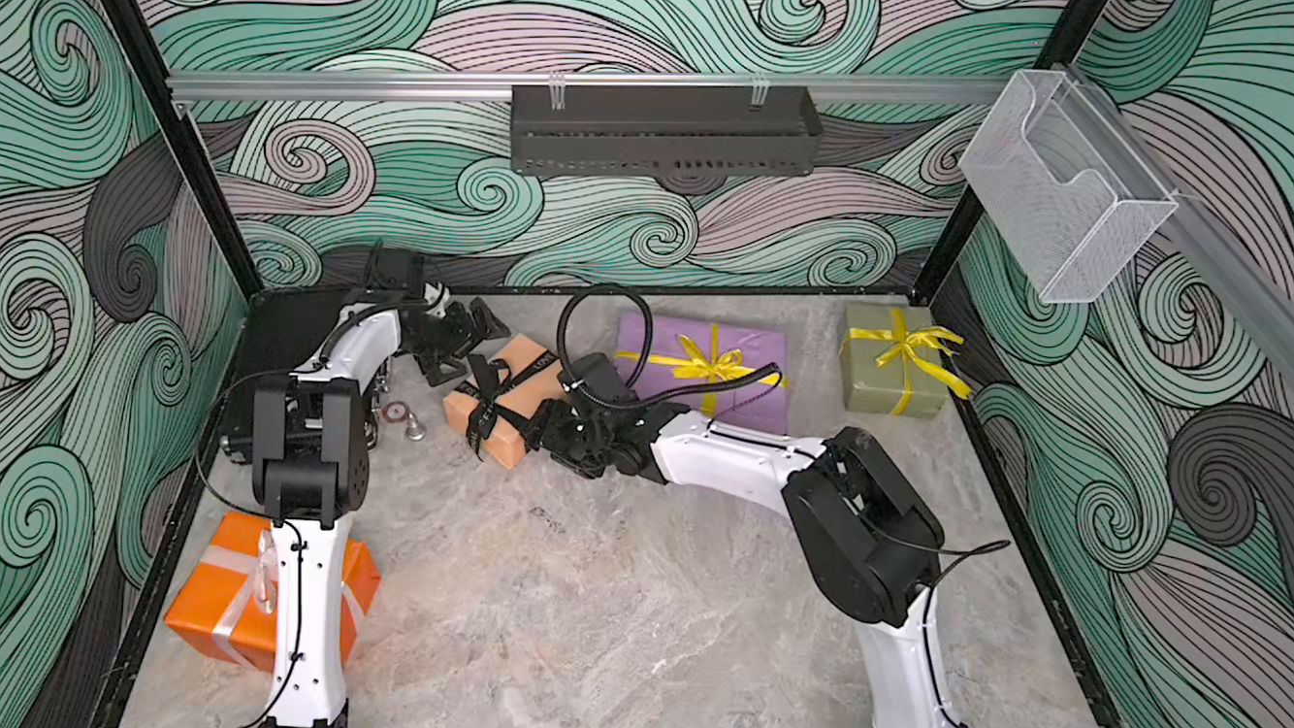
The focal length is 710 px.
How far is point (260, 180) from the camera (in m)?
1.11
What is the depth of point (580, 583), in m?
0.90
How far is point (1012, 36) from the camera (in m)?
0.94
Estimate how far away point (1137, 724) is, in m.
0.82
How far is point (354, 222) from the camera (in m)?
1.16
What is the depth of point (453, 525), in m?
0.96
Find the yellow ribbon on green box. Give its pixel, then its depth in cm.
(912, 347), 106.2 cm
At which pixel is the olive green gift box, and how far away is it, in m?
(892, 357), 1.054 m
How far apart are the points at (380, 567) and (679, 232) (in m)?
0.71
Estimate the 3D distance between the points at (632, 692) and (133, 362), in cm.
76.3
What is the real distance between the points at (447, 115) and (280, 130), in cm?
25.0
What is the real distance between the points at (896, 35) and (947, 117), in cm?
17.3
